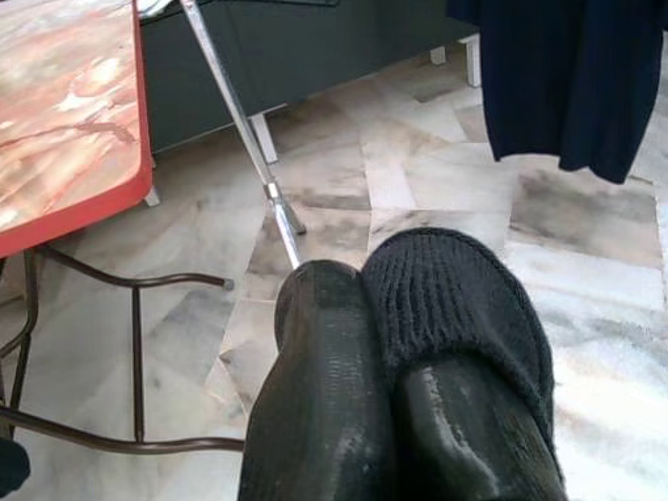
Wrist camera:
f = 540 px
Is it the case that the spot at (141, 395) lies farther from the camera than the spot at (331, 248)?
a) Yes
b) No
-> b)
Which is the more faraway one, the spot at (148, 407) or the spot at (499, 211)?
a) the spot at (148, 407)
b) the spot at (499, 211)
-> b)
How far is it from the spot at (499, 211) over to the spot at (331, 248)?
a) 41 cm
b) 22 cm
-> a)
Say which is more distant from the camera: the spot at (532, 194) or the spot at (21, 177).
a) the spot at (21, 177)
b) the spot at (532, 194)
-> b)
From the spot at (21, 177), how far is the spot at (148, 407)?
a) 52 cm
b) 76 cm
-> b)
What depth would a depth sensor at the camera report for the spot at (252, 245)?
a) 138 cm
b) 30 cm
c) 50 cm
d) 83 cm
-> a)
